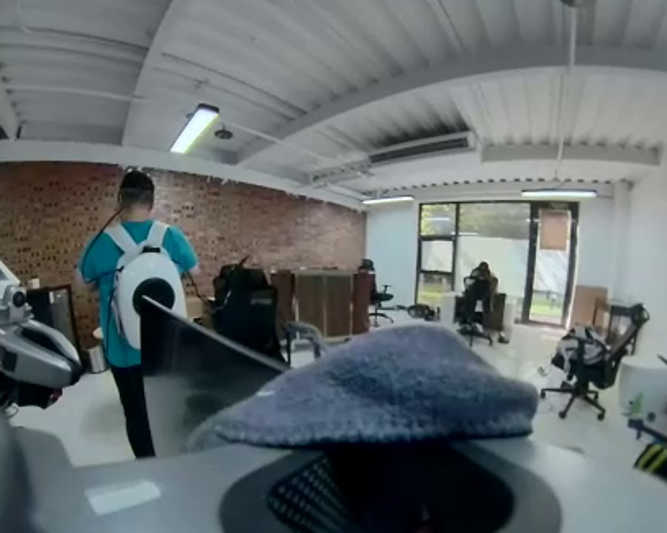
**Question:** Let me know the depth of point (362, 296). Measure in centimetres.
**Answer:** Approximately 321.7 centimetres

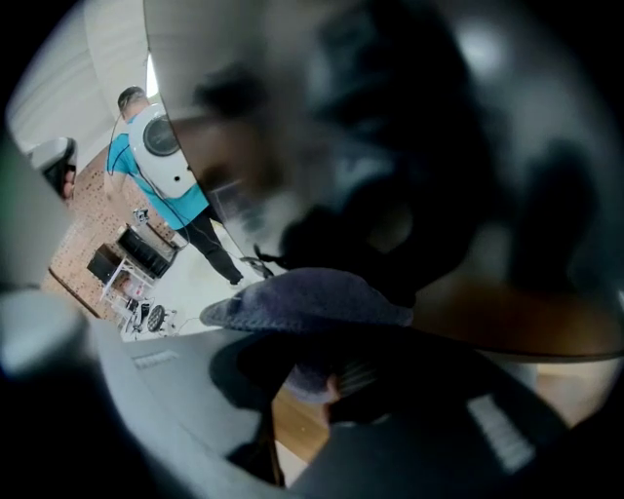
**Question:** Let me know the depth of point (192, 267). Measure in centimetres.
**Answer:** Approximately 177.6 centimetres

